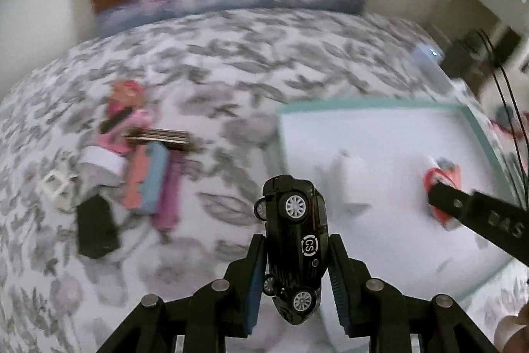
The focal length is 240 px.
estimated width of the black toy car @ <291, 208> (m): 0.029
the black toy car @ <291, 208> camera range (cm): 10.2
